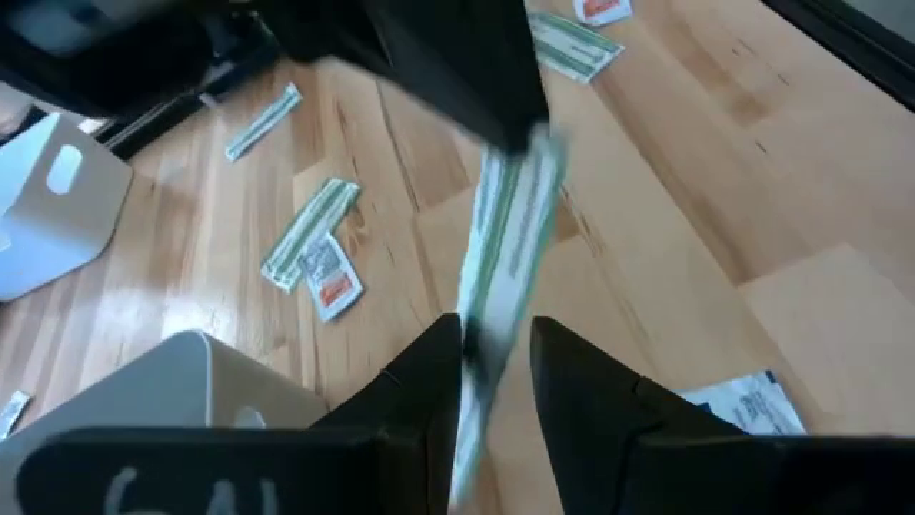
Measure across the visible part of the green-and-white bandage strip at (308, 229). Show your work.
True span ≈ 8.9 cm
Edges: (273, 281), (343, 180)
Apparent span = √((343 − 273)² + (281 − 180)²) = 123 px
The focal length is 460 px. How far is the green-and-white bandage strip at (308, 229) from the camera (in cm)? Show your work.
Distance from the camera = focal length × true span ÷ apparent span = 460 × 8.9 ÷ 123 = 33.3 cm
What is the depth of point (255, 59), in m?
0.49
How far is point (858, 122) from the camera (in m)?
0.20
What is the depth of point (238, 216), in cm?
38.7
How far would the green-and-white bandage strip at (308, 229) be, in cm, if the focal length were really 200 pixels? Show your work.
Distance from the camera = focal length × true span ÷ apparent span = 200 × 8.9 ÷ 123 = 14.5 cm
